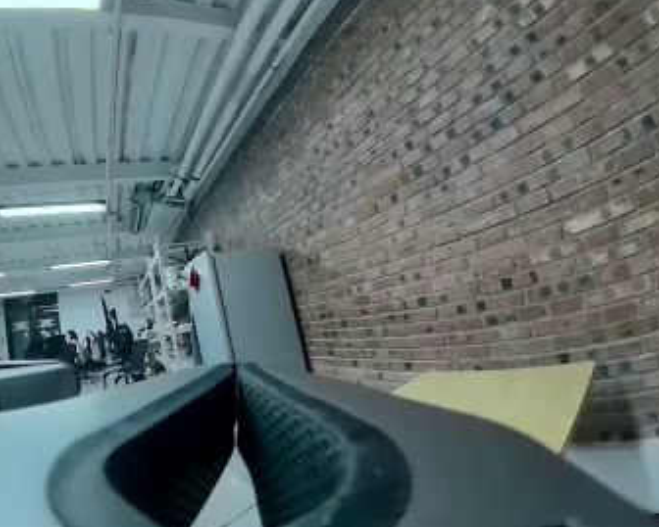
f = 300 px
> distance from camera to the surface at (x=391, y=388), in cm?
The surface at (x=391, y=388) sits about 159.1 cm away.
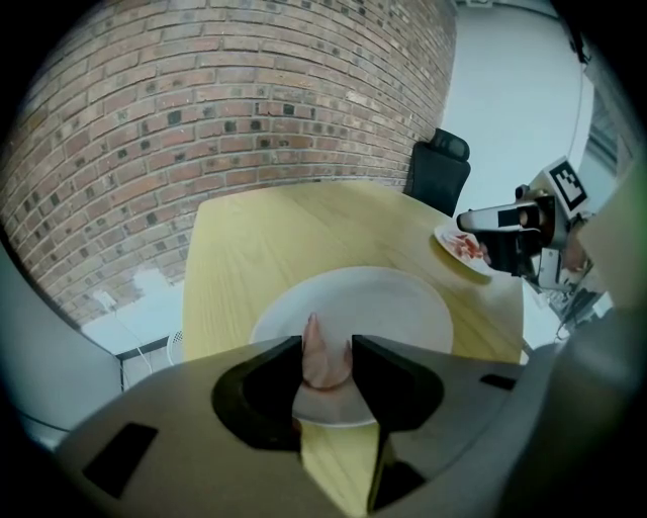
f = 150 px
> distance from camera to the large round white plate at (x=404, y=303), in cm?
The large round white plate at (x=404, y=303) sits about 14.0 cm away.
